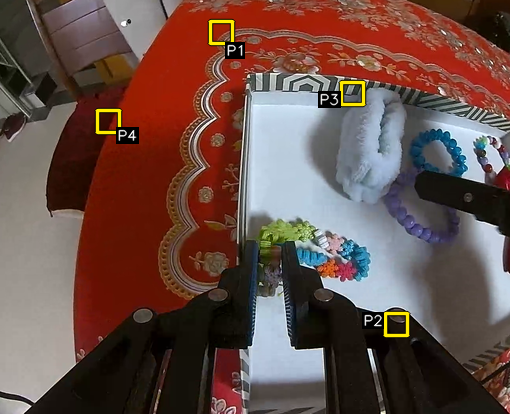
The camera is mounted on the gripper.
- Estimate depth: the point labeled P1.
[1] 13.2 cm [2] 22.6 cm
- 2
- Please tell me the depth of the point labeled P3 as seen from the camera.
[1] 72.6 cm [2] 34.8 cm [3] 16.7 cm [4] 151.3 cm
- 3
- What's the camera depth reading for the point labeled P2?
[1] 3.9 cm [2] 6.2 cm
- 2
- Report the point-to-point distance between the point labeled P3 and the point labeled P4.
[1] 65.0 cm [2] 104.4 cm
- 1
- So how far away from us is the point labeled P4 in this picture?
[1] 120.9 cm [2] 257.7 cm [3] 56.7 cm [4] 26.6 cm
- 3
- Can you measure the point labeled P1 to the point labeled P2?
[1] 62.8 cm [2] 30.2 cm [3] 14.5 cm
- 2
